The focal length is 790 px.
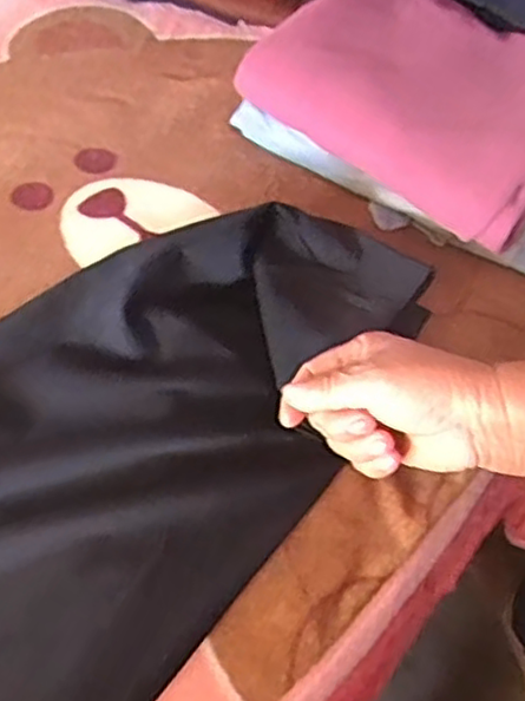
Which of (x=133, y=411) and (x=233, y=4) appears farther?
(x=233, y=4)

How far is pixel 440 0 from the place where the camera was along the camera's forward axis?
1.973 feet

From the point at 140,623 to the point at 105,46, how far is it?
0.520m

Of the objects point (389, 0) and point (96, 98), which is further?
point (96, 98)

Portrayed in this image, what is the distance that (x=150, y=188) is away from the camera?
0.606m

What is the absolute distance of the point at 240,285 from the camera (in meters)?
0.525

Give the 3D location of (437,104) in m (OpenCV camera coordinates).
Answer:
(0.123, -0.173, 0.548)

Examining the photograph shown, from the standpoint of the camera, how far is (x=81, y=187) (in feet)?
2.000

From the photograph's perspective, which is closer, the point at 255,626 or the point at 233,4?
the point at 255,626

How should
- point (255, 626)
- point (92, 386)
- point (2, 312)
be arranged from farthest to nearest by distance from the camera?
point (2, 312) → point (92, 386) → point (255, 626)

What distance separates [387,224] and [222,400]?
7.91 inches

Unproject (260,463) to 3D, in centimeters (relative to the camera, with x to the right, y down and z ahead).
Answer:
(-0.1, 6.5, 46.6)

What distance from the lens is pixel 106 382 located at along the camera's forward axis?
0.488 m

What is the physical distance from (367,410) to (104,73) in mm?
415

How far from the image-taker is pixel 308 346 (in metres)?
0.503

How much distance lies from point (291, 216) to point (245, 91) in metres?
0.125

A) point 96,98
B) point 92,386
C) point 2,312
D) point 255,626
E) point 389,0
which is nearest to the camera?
point 255,626

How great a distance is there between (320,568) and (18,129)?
0.427m

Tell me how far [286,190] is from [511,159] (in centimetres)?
16.9

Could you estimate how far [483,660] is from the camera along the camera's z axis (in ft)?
2.916

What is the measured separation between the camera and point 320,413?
0.464 metres

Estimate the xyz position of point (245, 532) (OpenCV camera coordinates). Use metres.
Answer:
(-0.009, 0.101, 0.447)

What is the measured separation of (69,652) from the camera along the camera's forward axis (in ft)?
1.321
